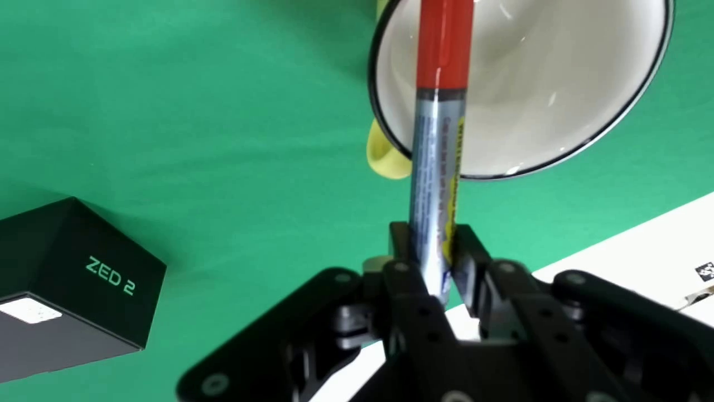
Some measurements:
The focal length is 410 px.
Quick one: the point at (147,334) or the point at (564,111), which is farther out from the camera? The point at (147,334)
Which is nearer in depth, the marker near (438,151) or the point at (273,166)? The marker near (438,151)
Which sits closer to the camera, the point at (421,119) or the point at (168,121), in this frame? The point at (421,119)
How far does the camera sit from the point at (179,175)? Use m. Approx. 0.289 m
